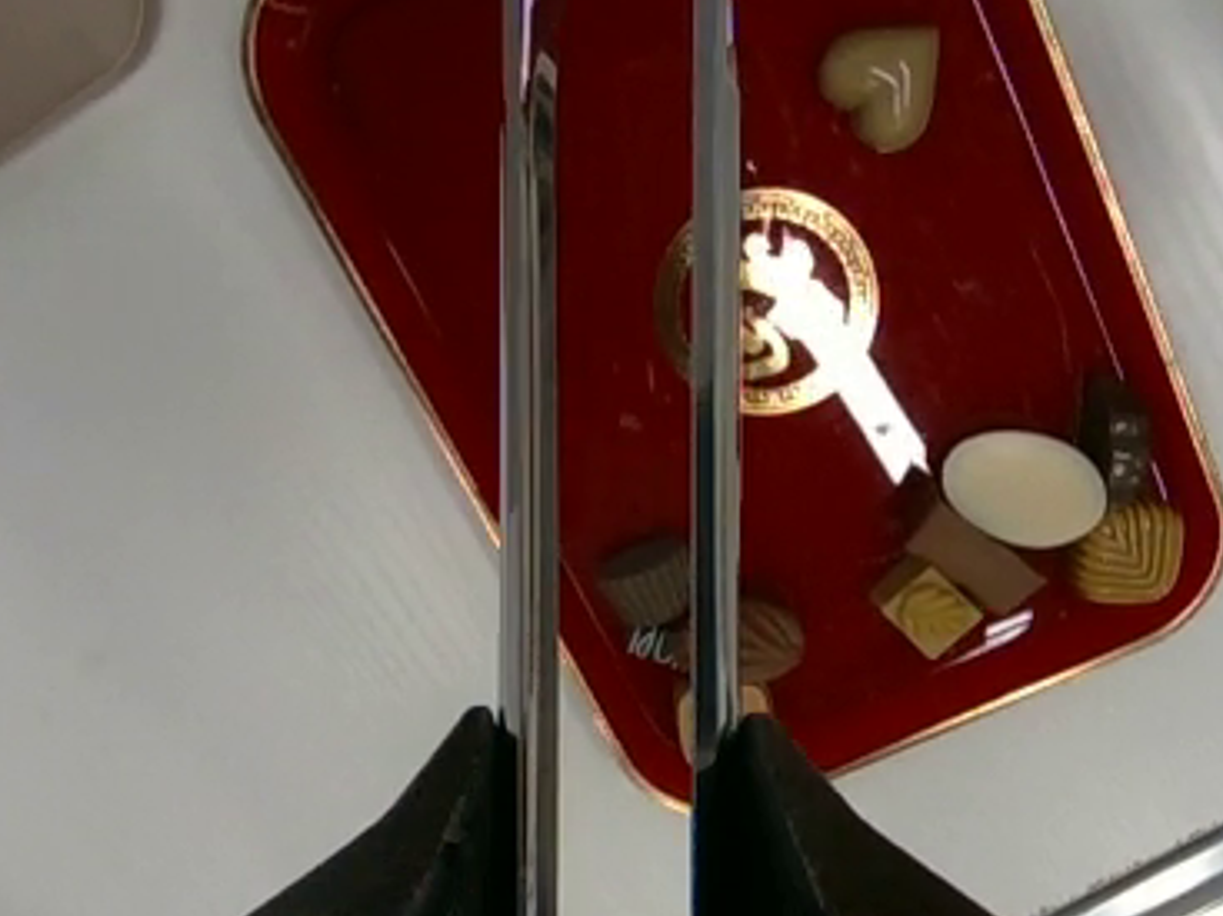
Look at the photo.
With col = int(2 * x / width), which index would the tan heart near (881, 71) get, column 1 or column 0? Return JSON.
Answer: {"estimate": "column 1"}
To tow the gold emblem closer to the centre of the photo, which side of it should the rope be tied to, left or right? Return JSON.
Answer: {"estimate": "left"}
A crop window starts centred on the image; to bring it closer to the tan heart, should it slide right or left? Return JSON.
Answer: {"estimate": "right"}
